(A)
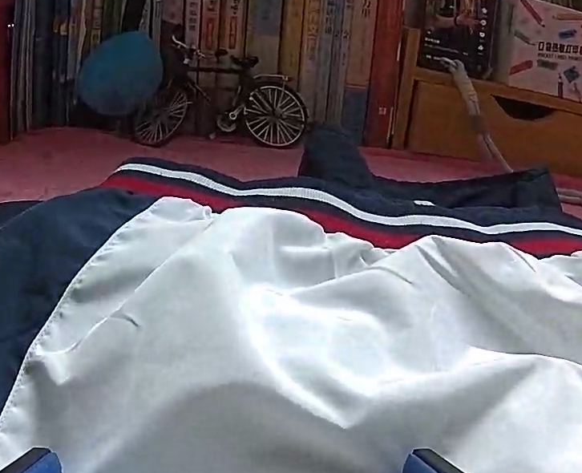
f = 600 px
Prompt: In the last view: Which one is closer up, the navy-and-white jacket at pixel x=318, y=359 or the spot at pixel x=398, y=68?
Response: Measured from the camera, the closer of the navy-and-white jacket at pixel x=318, y=359 and the spot at pixel x=398, y=68 is the navy-and-white jacket at pixel x=318, y=359.

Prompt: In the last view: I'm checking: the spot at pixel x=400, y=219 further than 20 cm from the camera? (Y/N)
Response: Y

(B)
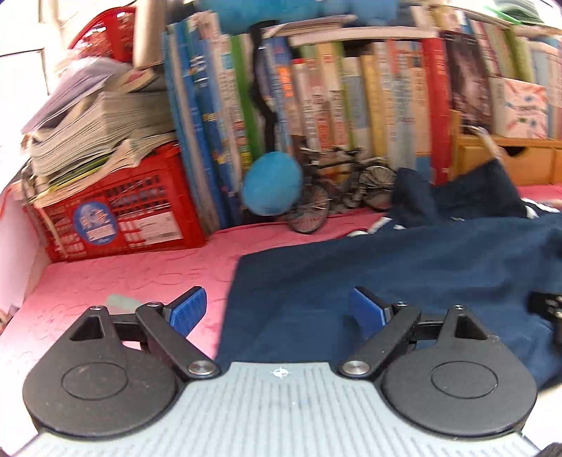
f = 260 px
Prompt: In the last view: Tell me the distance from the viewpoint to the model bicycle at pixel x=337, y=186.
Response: Relative to the camera, the model bicycle at pixel x=337, y=186 sits at a depth of 33.5 cm.

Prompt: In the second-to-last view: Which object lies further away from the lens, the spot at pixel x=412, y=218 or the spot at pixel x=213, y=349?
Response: Of the spot at pixel x=412, y=218 and the spot at pixel x=213, y=349, the more remote from the camera is the spot at pixel x=412, y=218.

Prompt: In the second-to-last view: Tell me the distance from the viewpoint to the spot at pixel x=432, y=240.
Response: The range from the camera to the spot at pixel x=432, y=240 is 23.3 cm.

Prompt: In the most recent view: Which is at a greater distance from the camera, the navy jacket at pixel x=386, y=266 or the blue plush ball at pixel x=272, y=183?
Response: Of the pair the navy jacket at pixel x=386, y=266 and the blue plush ball at pixel x=272, y=183, the one farther out is the blue plush ball.

